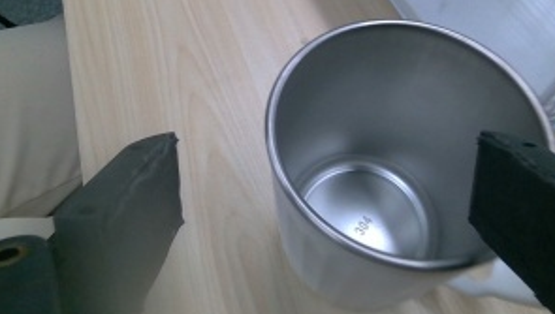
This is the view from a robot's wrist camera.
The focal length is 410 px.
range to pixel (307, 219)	10.9cm
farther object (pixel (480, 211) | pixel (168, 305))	pixel (168, 305)
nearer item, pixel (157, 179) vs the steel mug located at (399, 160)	pixel (157, 179)
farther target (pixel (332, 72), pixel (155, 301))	pixel (155, 301)
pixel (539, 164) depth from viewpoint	7.7cm
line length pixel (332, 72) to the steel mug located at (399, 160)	6.7cm
